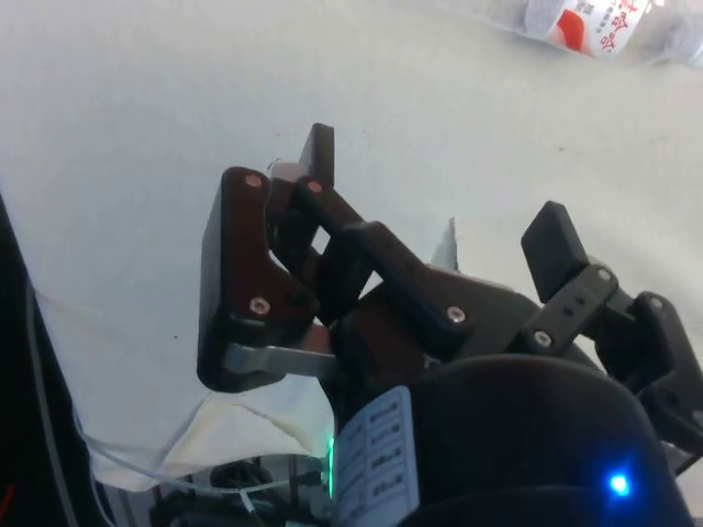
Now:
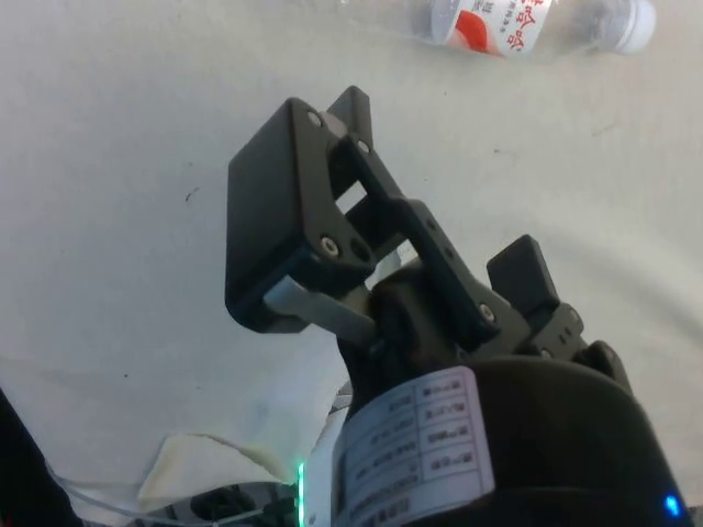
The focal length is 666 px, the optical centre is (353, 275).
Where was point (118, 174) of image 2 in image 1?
[208, 137]
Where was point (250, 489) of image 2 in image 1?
[272, 463]
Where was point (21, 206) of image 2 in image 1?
[110, 160]
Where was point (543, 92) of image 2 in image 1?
[611, 97]
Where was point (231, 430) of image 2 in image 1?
[266, 401]
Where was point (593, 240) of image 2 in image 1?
[636, 243]
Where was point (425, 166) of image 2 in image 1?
[494, 157]
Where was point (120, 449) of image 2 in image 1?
[155, 412]
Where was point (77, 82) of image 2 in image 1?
[187, 46]
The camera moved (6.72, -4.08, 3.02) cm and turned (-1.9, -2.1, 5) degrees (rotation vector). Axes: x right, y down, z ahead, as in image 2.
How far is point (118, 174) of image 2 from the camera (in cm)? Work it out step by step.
Same point in image 1: (208, 137)
Lens distortion: small
Corrected for the turn = (208, 137) rotated by (1.9, 2.1, -5) degrees = (220, 127)
Disparity in x = 220 - 118 = 102 px
Pixels from centre = 220 - 353 = -133 px
Depth = (focal length · move right - pixels from centre · move ahead) / disparity = (666 · 6.72 - (-133) · 3.02) / 102 = (4475.52 - (-401.66)) / 102 = 4877.18 / 102 = 47.8 cm
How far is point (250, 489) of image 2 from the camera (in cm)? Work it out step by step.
Same point in image 1: (272, 463)
Lens distortion: small
Corrected for the turn = (272, 463) rotated by (1.9, 2.1, -5) degrees = (313, 444)
Disparity in x = 313 - 250 = 63 px
Pixels from centre = 313 - 353 = -40 px
Depth = (focal length · move right - pixels from centre · move ahead) / disparity = (666 · 6.72 - (-40) · 3.02) / 63 = (4475.52 - (-120.8)) / 63 = 4596.32 / 63 = 73.0 cm
